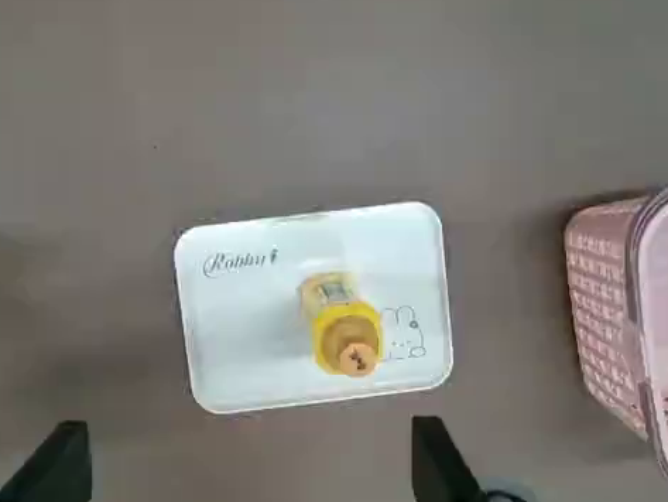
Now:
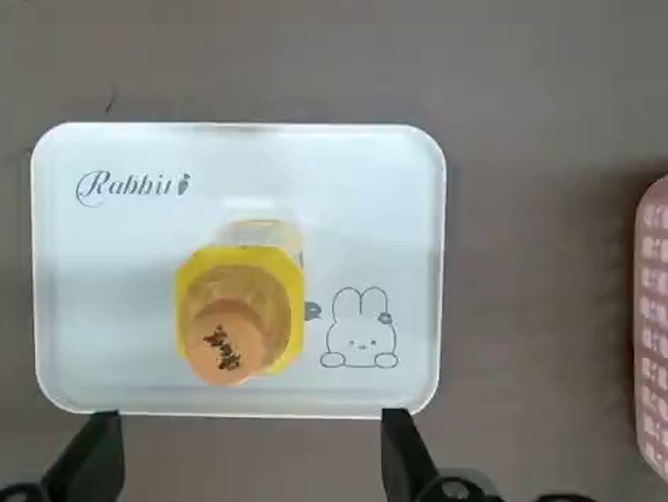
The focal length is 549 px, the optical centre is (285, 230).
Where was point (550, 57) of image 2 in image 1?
[496, 145]
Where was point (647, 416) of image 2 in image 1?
[586, 364]
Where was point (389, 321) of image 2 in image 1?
[416, 326]
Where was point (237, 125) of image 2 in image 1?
[304, 214]
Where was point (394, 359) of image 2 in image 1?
[423, 350]
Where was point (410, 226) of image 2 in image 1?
[422, 264]
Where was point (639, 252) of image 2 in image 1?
[567, 261]
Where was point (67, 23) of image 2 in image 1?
[185, 162]
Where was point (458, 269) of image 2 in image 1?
[456, 286]
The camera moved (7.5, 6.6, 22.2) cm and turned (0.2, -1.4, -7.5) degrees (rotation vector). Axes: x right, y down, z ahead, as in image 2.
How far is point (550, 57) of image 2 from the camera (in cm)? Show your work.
In image 1: (496, 145)
Lens distortion: small
With the camera's turn undone = (496, 145) rotated by (-0.2, 1.4, 7.5) degrees = (521, 176)
Disparity in y = 176 - 57 = 119 px
Pixels from centre = 176 - 230 = -54 px
Depth = (focal length * move down - pixels from centre * move ahead) / disparity = (549 * 6.6 - (-54) * 22.2) / 119 = (3623.4 - (-1198.8)) / 119 = 4822.2 / 119 = 40.5 cm
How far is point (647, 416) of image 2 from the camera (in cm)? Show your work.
In image 1: (586, 364)
Lens distortion: small
With the camera's turn undone = (586, 364) rotated by (-0.2, 1.4, 7.5) degrees = (583, 407)
Disparity in x = 583 - 647 = -64 px
Pixels from centre = 583 - 285 = 298 px
Depth = (focal length * move right - pixels from centre * move ahead) / disparity = (549 * 7.5 - 298 * 22.2) / (-64) = (4117.5 - 6615.6) / (-64) = -2498.1 / (-64) = 39.0 cm
